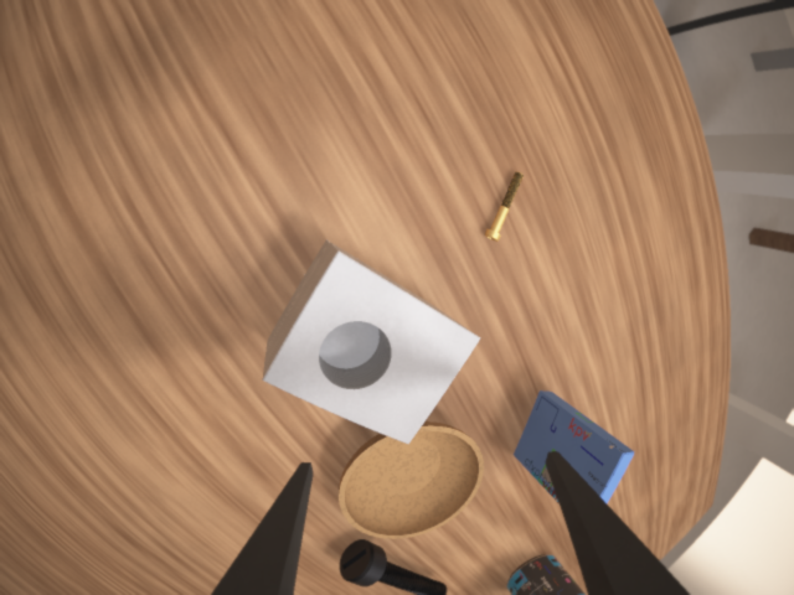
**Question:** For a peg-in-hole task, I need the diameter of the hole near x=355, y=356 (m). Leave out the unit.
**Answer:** 0.027

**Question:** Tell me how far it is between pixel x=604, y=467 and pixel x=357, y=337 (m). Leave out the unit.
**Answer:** 0.137

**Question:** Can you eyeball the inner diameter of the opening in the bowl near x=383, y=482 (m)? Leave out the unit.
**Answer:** 0.075

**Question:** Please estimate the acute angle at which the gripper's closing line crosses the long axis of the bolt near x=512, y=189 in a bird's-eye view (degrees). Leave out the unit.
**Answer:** 63

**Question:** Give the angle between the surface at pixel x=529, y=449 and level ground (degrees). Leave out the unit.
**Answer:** 90

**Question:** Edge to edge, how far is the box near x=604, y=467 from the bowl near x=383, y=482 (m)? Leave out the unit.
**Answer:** 0.034

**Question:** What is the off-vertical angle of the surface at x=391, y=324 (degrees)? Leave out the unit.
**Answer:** 90

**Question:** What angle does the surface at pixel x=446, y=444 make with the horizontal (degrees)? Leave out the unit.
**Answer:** 35

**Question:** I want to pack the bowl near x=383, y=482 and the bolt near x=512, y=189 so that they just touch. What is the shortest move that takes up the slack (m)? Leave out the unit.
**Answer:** 0.095

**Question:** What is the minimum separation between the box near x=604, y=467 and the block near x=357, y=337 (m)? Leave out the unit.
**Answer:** 0.088

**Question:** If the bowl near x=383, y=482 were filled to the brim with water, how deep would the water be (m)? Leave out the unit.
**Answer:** 0.019

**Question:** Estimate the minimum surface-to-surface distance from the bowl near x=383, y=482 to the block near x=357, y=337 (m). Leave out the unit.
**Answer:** 0.008

